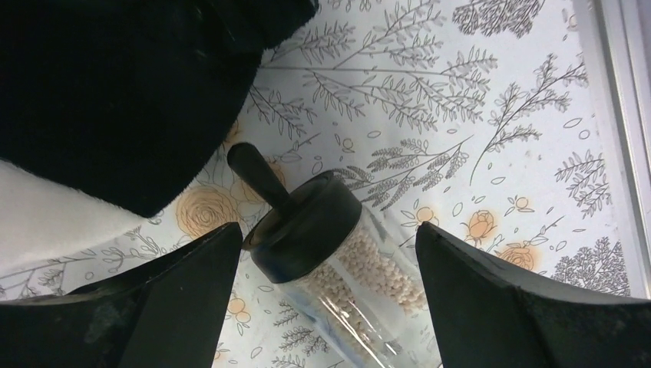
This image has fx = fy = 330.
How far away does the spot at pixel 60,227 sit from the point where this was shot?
13.2 centimeters.

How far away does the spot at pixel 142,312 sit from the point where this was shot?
7.2 centimeters.

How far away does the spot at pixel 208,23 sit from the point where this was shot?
14.3 centimeters.

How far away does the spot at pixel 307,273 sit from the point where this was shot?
16.7 centimeters.

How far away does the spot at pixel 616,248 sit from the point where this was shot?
22.4 centimeters.

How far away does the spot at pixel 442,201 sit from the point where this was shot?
21.0 centimeters.

